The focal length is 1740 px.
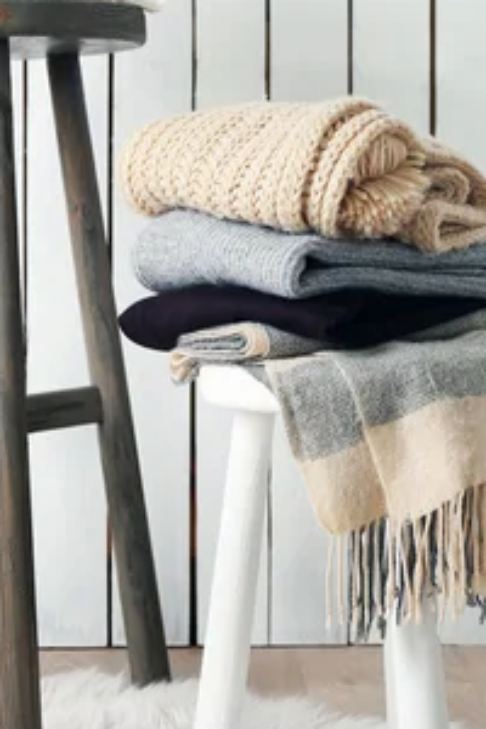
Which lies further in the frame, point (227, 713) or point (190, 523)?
point (190, 523)

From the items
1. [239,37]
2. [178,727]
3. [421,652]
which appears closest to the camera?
[421,652]

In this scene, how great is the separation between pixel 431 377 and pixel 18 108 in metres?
0.89

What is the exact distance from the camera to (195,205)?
1396 millimetres

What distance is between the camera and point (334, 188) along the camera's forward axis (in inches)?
49.7

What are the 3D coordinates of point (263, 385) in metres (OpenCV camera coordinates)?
(0.02, 0.02, 1.29)

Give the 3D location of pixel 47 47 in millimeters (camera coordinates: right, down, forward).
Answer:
(-184, -298, 1615)

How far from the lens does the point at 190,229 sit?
1402 mm

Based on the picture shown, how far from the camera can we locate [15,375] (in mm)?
1458

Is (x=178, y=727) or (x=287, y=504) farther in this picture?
(x=287, y=504)

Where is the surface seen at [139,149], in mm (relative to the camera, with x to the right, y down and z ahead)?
(-87, -182, 1464)

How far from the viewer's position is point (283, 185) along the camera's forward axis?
1.28m

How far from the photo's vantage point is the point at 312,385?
49.6 inches

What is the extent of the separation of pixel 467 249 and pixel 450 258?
0.03m

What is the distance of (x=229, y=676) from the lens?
4.47ft

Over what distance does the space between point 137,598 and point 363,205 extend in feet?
2.05

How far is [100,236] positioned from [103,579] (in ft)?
1.61

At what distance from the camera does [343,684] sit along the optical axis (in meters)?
1.88

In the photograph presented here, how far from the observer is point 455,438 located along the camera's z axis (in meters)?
1.25

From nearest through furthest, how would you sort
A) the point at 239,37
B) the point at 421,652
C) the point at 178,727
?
the point at 421,652 < the point at 178,727 < the point at 239,37

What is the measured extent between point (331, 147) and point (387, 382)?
18cm

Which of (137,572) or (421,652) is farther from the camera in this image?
(137,572)

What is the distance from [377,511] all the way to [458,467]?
70 mm
